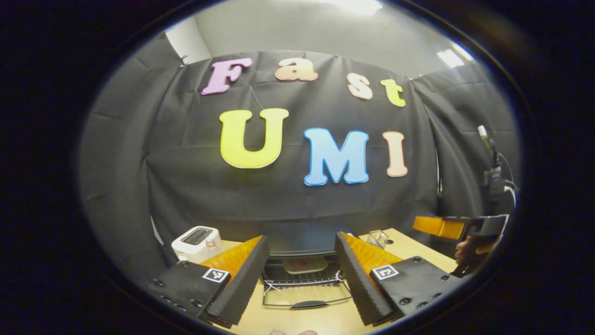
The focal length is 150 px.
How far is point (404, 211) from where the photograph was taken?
2.687 ft

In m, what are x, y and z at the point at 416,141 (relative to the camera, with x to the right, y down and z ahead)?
(0.870, -0.244, 0.814)

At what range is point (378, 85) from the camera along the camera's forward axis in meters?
0.791

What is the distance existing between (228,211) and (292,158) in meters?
0.452

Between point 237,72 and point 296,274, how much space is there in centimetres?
122.4

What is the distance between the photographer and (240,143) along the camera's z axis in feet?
2.245

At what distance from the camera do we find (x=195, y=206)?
2.166 ft

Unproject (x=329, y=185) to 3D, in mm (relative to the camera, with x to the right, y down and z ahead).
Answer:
(161, 87, 753)

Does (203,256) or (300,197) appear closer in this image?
(203,256)

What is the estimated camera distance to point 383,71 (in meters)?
0.794

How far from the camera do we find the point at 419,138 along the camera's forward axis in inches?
31.51

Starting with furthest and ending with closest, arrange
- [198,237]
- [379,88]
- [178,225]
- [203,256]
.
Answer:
[379,88]
[178,225]
[198,237]
[203,256]

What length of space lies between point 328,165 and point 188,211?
0.844 meters

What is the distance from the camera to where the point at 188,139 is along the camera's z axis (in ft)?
2.076

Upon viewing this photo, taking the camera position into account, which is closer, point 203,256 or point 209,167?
point 203,256

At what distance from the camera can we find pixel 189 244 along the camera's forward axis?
364mm

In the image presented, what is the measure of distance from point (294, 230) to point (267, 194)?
0.263 m

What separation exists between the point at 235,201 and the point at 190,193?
0.279 meters

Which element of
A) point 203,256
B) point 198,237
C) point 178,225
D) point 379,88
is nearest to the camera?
point 203,256

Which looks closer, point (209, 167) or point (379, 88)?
point (209, 167)

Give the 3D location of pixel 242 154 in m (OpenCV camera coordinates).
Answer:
(-0.272, -0.088, 0.688)

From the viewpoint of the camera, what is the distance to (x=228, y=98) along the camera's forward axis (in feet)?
2.216

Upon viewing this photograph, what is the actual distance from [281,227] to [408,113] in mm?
1213
